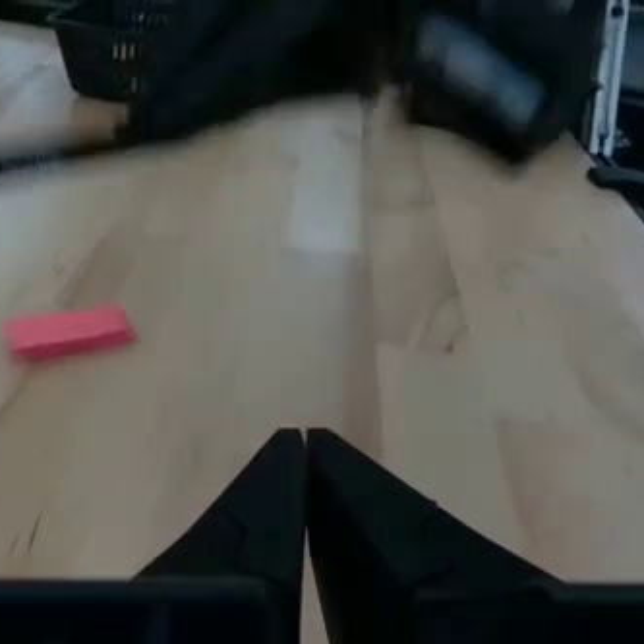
Which side would I find the pink eraser at (58, 335) on relative to my fingers, left or right?
[1] left
[2] right
Answer: 1
Need depth of the pink eraser at (58, 335) from the camera.
[1] 119 millimetres
[2] 250 millimetres
Answer: 2
